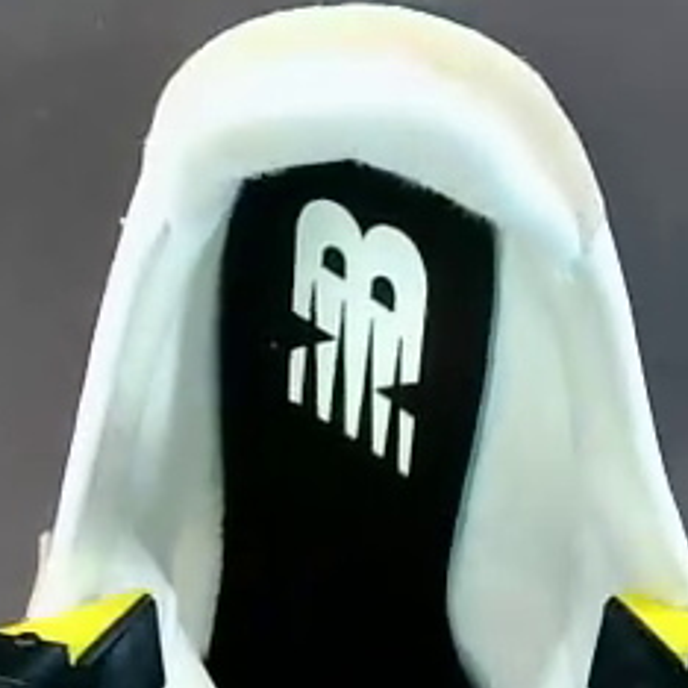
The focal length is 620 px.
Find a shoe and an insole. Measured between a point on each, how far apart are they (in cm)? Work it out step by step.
Shoe: pixel (363, 454), depth ≈ 14.3 cm
Insole: pixel (357, 374), depth ≈ 14.0 cm
Difference in the image plane ≈ 1.8 cm
Depth difference = 14.3 − 14.0 = 0.3 cm
Straight-line distance = √(difference in the image plane² + depth difference²) = √(1.8² + 0.3²) = 1.8 cm
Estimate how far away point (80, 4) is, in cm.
15.8
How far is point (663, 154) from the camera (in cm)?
15.9
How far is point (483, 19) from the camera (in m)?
0.155
